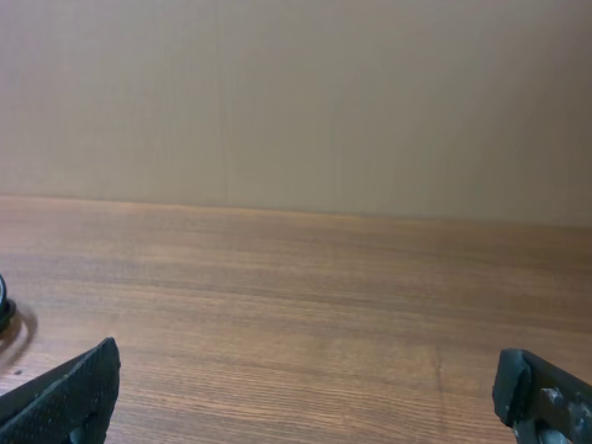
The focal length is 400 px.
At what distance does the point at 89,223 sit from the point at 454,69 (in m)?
0.56

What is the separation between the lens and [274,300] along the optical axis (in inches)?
16.87

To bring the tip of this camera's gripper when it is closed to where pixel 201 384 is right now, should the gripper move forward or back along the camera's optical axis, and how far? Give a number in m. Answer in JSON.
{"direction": "forward", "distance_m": 0.234}

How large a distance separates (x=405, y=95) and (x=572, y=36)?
0.700ft

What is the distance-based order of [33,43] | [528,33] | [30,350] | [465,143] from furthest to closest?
[33,43]
[465,143]
[528,33]
[30,350]

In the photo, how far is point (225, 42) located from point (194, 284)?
332 mm

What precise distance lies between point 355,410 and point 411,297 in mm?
161

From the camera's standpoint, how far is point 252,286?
451mm

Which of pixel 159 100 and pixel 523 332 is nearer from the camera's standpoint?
pixel 523 332

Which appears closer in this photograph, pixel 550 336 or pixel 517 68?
pixel 550 336

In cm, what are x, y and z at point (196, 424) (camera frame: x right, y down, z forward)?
(-7.2, 14.8, 29.5)

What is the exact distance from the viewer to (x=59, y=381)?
7.5 cm

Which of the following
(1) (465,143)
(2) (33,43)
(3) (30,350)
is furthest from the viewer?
(2) (33,43)

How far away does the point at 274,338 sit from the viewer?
37.5cm

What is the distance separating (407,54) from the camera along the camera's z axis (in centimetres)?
52.0

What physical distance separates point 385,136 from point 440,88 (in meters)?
0.10

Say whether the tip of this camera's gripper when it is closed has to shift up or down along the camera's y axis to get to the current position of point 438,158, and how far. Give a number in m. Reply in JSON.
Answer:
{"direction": "up", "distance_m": 0.127}

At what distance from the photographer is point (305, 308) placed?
0.41 meters

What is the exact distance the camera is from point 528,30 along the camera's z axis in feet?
1.59

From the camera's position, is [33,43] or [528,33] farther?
[33,43]

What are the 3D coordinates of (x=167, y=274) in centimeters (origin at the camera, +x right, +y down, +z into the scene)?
(-15.1, 6.2, 47.7)

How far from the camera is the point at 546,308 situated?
1.329 feet

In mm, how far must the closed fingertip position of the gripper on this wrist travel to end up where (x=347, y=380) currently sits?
256

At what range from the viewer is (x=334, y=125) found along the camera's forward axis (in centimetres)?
57.6

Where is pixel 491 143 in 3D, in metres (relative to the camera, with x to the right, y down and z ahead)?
(0.275, -0.110, 0.549)

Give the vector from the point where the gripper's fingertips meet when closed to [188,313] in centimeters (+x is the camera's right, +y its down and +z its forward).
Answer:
(-11.3, 5.8, 31.5)

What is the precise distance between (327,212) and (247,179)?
0.449ft
